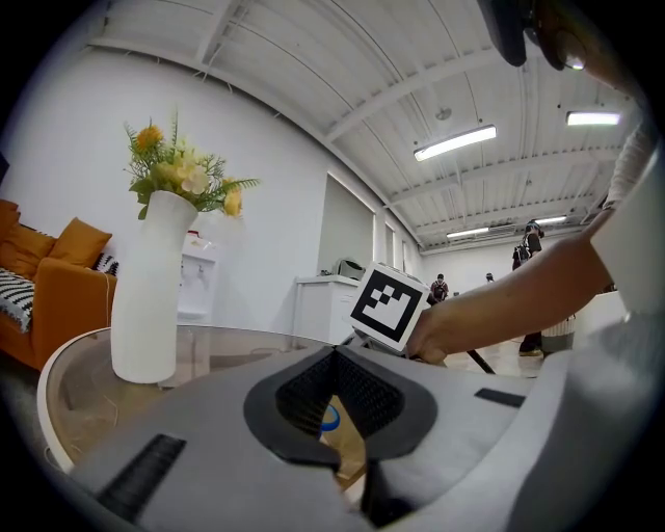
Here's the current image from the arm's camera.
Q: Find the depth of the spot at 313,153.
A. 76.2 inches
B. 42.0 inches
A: A
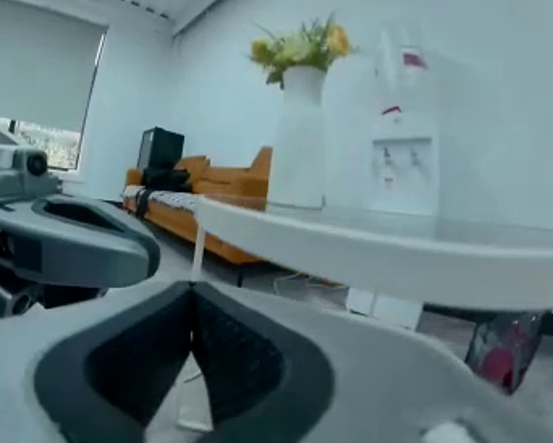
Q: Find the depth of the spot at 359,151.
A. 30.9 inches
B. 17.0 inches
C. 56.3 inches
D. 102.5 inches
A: C
